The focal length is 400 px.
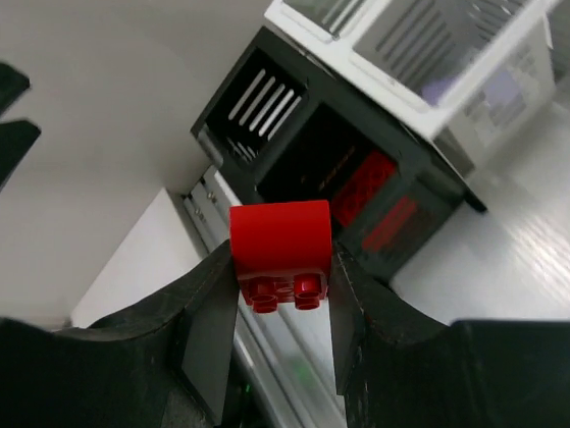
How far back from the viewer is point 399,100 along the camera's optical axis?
0.220 m

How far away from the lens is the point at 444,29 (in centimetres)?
27.8

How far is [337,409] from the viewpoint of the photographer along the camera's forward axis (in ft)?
1.130

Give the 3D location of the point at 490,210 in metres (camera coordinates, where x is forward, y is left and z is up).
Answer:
(0.298, -0.157, 0.003)

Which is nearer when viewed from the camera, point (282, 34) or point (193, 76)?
point (282, 34)

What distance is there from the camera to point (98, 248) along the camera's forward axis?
1.896 ft

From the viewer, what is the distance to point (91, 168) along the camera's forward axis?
48.8 centimetres

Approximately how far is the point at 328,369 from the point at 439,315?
0.113 meters

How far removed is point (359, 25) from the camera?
24.9 centimetres

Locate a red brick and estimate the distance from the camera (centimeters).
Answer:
[281,249], 12.7 centimeters

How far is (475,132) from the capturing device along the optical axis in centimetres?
24.1

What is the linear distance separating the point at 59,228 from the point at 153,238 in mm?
117

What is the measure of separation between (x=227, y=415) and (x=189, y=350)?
13.16 inches

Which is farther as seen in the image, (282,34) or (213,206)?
(213,206)

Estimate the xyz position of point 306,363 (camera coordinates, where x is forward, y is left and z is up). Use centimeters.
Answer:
(37.3, -2.0, -13.8)

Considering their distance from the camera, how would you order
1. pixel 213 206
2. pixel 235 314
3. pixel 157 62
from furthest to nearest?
pixel 213 206
pixel 157 62
pixel 235 314

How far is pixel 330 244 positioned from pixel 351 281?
27 mm

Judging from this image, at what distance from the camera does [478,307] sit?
28.9cm
